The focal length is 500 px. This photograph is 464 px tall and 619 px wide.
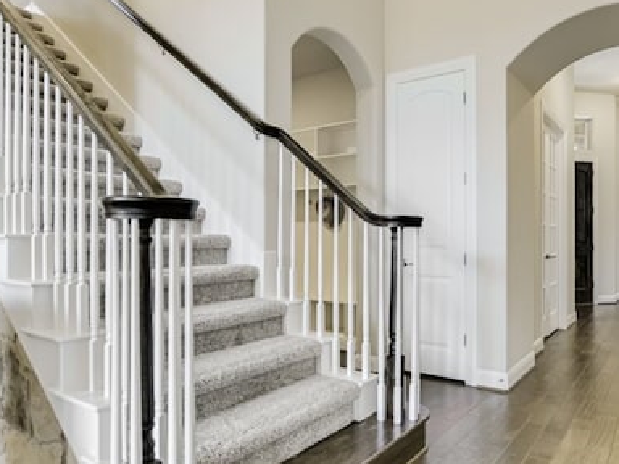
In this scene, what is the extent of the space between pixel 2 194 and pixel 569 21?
11.2 ft

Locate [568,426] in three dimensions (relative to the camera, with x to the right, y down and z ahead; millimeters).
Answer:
(1518, 1139, 2743)

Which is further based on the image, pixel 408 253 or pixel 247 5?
pixel 408 253

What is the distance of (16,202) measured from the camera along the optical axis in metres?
2.21

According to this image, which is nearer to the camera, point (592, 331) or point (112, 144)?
point (112, 144)

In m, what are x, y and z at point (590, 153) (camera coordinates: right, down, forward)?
(4.40, -1.22, 7.29)

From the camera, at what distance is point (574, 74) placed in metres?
6.27

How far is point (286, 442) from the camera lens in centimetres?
209

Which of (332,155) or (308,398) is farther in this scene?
(332,155)

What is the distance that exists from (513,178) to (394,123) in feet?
3.41

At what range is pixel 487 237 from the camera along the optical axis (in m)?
3.46

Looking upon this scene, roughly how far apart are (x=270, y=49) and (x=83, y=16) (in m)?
2.36

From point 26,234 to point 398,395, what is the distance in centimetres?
183

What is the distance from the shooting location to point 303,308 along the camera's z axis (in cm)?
279

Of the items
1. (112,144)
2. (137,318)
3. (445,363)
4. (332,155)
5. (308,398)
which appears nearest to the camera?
(137,318)

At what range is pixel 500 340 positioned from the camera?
339 cm

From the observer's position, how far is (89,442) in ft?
5.64

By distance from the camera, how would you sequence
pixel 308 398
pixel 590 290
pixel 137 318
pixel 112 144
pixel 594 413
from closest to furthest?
pixel 137 318 → pixel 112 144 → pixel 308 398 → pixel 594 413 → pixel 590 290

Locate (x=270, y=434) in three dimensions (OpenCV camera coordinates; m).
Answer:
(-0.15, 0.80, 1.98)

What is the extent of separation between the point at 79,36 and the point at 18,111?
2.78 metres

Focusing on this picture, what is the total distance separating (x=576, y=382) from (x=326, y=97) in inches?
153

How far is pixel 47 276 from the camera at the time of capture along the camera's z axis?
6.79 feet

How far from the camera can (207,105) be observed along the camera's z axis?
3.36 m
